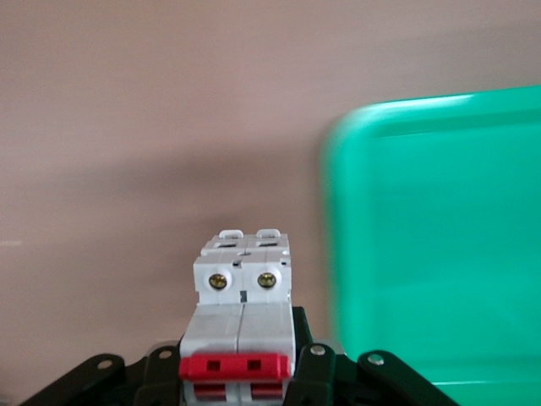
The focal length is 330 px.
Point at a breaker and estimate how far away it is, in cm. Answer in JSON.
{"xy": [237, 342], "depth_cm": 10.6}
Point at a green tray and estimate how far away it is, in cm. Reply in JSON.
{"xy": [433, 178], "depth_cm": 24.0}
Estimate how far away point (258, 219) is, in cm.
25.6
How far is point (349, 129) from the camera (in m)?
0.219
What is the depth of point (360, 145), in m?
0.224
